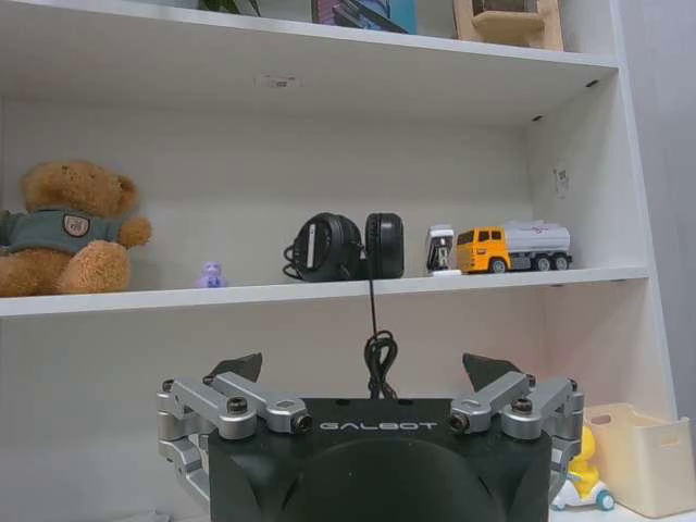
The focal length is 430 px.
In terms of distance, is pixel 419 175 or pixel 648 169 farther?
pixel 648 169

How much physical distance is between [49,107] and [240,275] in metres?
0.404

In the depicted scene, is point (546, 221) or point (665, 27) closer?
point (546, 221)

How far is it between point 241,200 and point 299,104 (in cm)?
19.4

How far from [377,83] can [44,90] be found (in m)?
0.513

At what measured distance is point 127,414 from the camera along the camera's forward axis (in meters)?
0.662

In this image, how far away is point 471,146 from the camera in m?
0.880

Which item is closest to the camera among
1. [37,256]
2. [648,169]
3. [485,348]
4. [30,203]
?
[37,256]

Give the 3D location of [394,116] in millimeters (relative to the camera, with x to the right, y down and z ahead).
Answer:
(97, -280, 815)

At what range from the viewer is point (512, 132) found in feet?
2.980

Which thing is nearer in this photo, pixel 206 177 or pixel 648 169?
pixel 206 177

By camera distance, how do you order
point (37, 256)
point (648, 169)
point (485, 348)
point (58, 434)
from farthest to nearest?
point (648, 169) → point (485, 348) → point (58, 434) → point (37, 256)

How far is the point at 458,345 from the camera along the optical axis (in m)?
0.819

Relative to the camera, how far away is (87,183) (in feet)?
1.938

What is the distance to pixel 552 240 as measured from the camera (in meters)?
0.740

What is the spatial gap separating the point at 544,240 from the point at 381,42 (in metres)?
0.424

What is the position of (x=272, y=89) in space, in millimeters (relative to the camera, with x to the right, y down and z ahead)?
(-114, -280, 686)

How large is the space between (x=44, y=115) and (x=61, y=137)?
4.2 cm

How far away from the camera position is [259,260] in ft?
2.434

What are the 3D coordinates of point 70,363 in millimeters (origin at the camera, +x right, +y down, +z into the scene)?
(-418, 153, 649)

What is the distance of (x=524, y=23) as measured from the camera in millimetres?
735

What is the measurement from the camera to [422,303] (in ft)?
2.654

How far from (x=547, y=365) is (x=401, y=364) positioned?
320 mm
